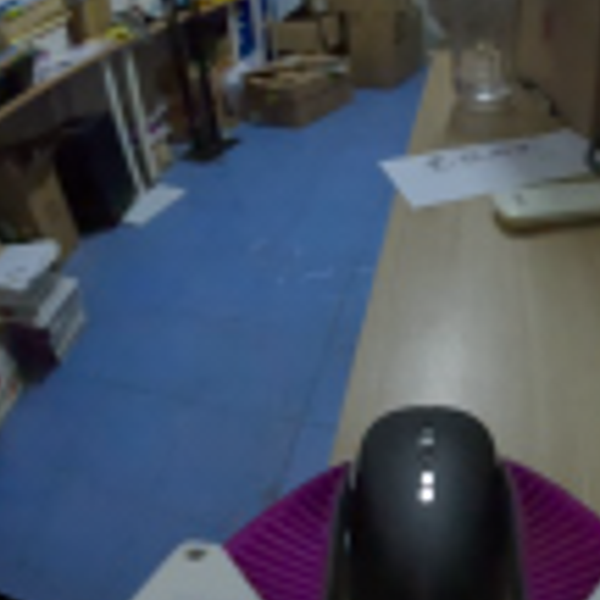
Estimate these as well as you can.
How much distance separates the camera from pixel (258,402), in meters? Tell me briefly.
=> About 1.19 metres from the camera.
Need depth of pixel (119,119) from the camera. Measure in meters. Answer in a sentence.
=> Pixel (119,119) sits about 1.97 metres away.
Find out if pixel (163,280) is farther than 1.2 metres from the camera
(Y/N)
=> Y
